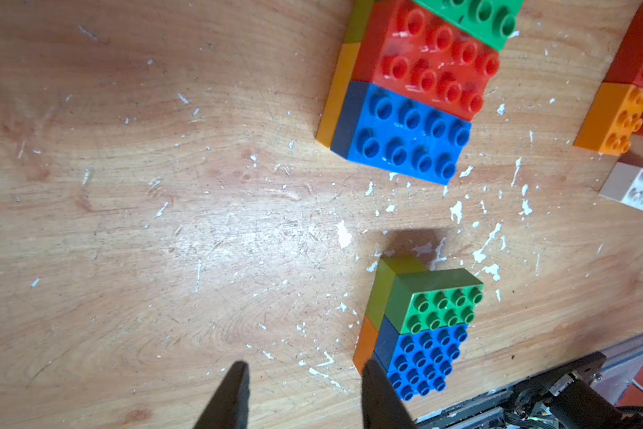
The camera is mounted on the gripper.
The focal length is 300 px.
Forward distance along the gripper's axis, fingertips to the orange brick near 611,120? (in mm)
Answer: 170
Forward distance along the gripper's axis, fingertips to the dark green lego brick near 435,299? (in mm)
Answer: 88
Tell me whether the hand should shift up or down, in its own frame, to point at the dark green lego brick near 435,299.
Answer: down
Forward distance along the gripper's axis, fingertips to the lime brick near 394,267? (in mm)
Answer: 109
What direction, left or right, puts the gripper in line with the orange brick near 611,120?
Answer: right
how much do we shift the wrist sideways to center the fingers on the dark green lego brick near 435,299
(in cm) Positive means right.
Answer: +8.6
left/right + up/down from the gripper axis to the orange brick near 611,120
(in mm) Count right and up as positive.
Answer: [+235, +39]
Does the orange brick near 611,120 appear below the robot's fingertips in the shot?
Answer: no
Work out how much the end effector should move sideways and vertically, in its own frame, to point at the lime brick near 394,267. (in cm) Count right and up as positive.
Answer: [+6.3, -4.4]
